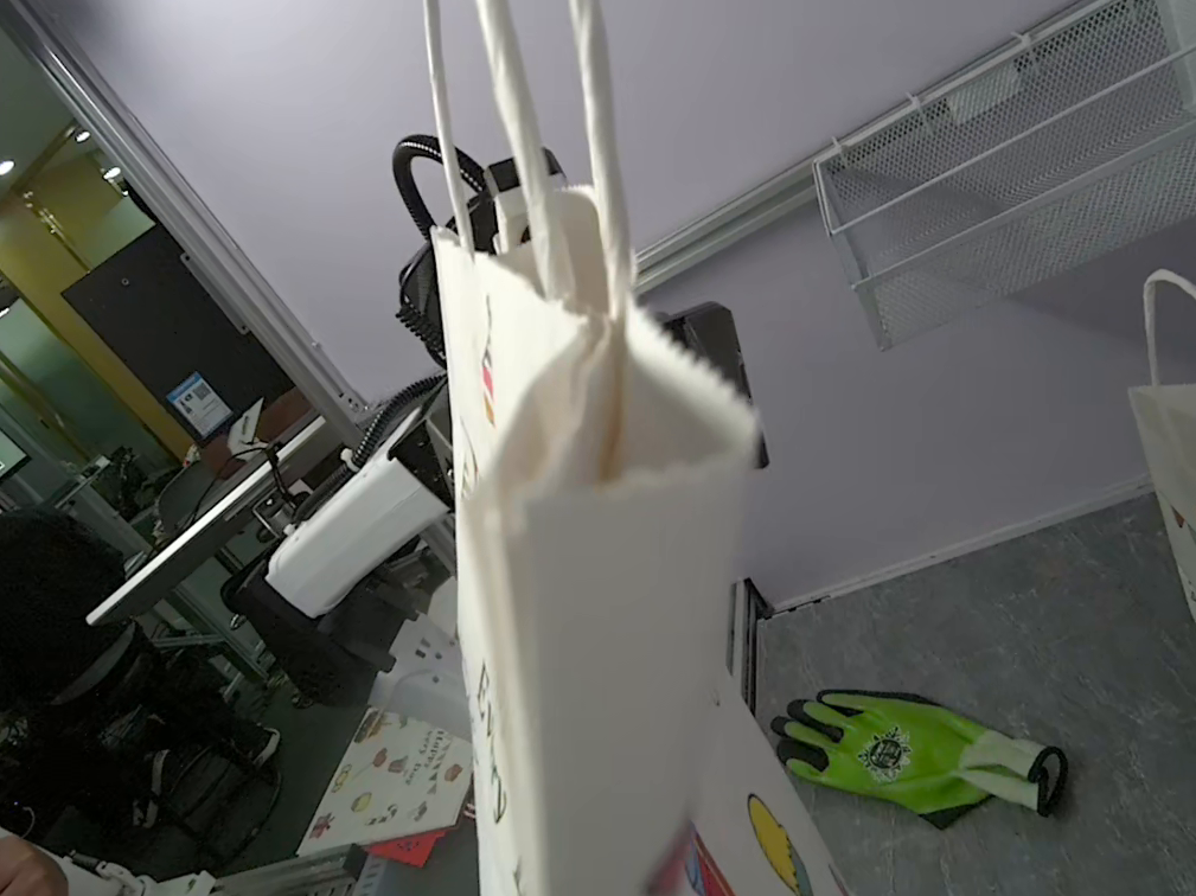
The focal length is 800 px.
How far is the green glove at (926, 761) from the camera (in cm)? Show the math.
Actual size ≈ 22.1 cm
Opposite edges: (789, 712), (1052, 806)
Size in pixels = √((1052 − 789)² + (806 − 712)²) = 279 px
Distance from the camera = focal length × actual size ÷ size in pixels = 800 × 22.1 ÷ 279 = 63.4 cm
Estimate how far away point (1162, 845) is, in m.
0.511
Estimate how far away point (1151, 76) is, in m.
0.513
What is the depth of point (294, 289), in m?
0.866
